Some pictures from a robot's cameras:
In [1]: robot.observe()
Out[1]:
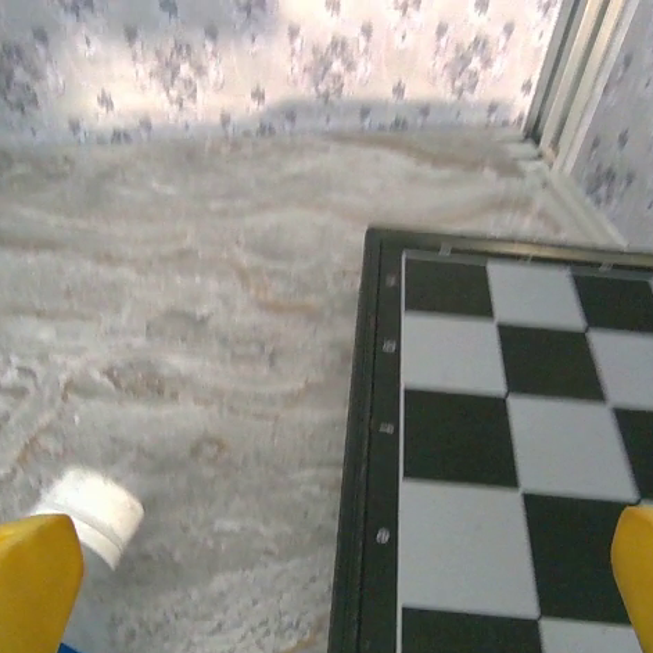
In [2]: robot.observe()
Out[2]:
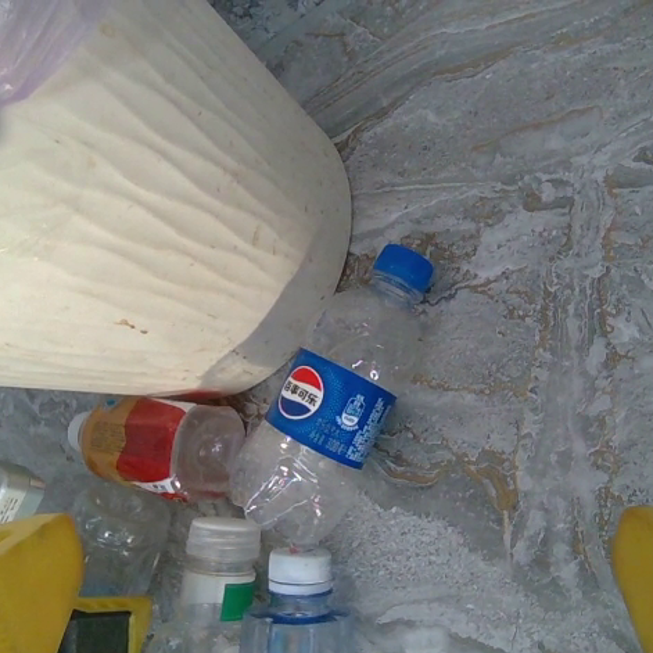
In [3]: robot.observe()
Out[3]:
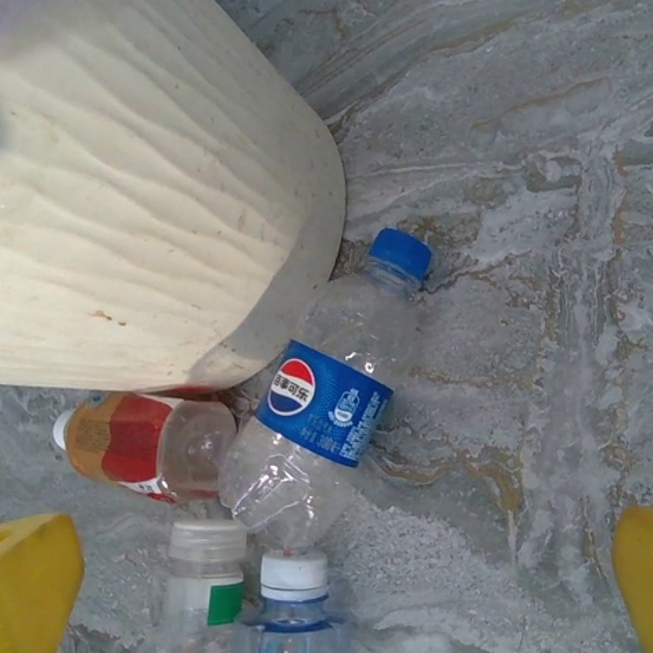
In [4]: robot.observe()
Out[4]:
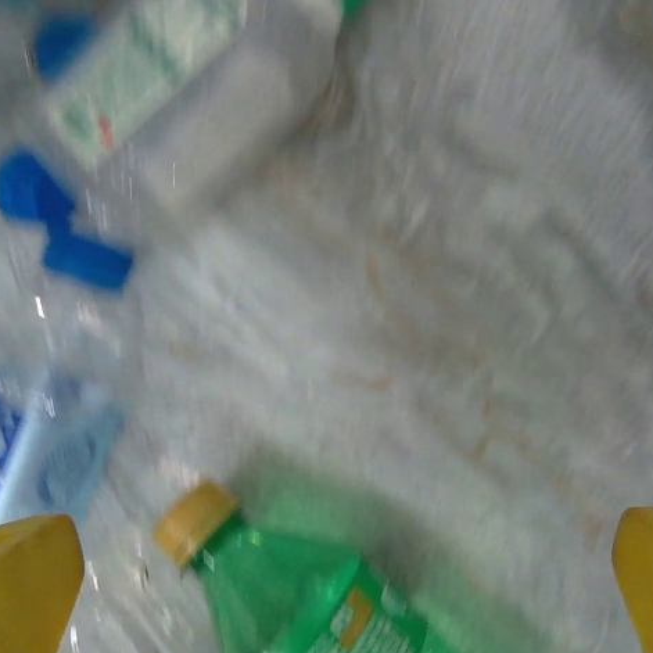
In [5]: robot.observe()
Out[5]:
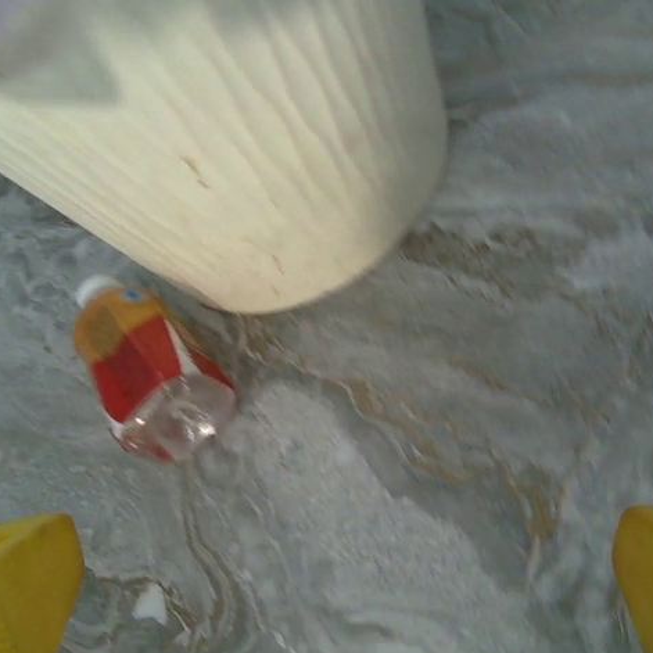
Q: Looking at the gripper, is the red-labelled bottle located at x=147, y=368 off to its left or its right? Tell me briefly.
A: Left, no doubt.
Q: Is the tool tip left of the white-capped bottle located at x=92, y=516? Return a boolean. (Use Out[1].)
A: False
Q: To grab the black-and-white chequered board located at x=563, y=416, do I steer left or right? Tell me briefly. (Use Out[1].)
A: My answer: right.
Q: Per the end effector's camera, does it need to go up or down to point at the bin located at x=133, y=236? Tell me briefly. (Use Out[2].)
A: Up, as the camera sees it.
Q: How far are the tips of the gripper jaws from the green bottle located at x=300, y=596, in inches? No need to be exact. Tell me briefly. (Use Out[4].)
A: 4 inches in a straight line.
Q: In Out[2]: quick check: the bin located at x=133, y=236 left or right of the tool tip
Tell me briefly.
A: That's left.
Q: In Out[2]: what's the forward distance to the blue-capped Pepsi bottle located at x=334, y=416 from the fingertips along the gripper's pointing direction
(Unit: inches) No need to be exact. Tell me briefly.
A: Approx. 6 inches.
